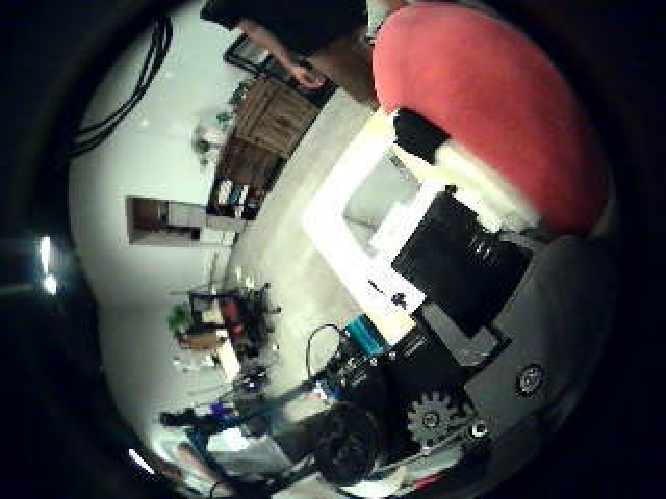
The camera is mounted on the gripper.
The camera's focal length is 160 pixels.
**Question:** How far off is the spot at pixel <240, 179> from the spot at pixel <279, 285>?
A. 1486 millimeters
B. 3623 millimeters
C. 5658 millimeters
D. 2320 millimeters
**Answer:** A

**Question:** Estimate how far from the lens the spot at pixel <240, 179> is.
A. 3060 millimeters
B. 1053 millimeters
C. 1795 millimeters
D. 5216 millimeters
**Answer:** C

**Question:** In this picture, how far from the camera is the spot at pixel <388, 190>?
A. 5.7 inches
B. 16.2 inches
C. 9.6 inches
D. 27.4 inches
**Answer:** C

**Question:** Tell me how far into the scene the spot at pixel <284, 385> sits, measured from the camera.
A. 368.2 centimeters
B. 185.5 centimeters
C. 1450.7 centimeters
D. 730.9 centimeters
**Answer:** B

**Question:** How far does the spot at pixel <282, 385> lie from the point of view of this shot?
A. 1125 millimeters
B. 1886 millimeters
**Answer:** B

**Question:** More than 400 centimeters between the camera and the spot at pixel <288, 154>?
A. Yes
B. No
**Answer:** B

